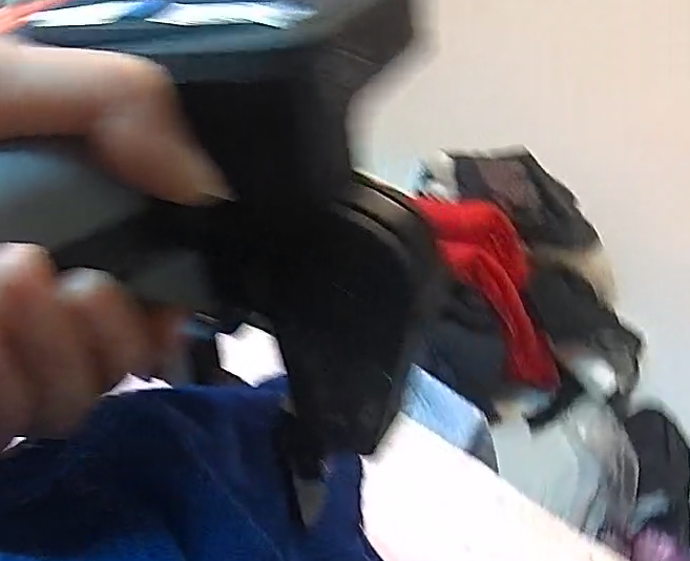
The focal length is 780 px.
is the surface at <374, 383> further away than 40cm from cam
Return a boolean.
False
